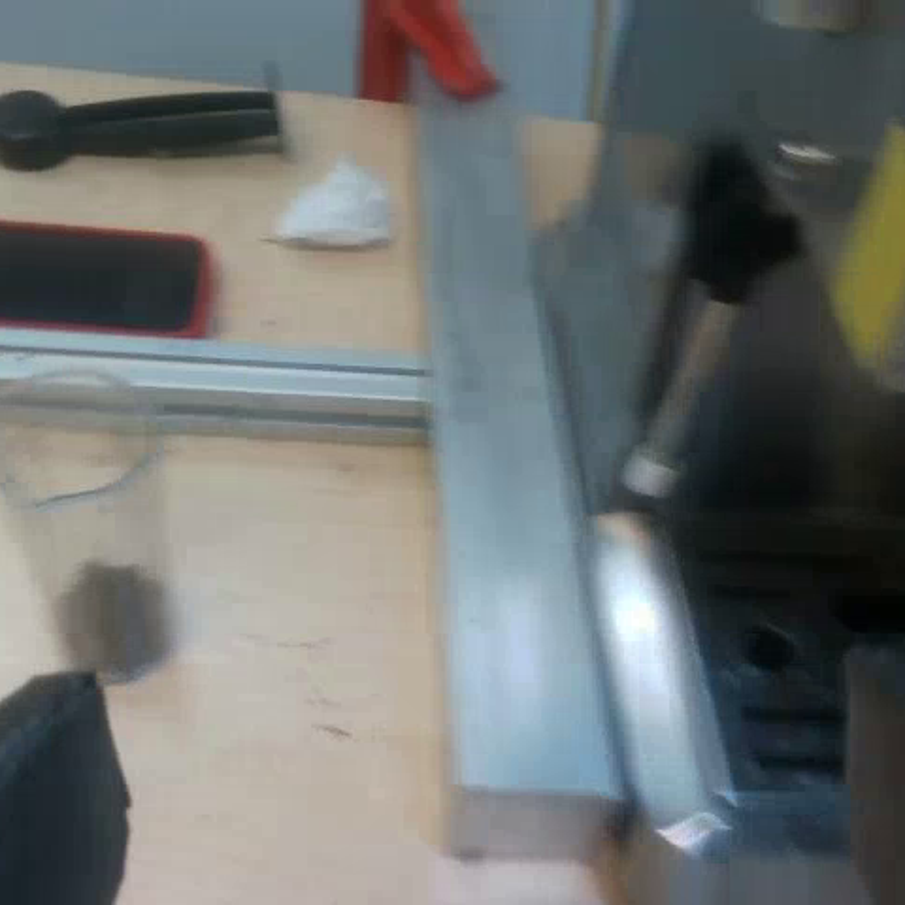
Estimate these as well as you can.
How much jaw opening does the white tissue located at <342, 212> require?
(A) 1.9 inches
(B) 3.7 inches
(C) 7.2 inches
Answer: A
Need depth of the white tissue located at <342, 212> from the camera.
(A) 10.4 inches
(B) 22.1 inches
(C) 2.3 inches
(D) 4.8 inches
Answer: B
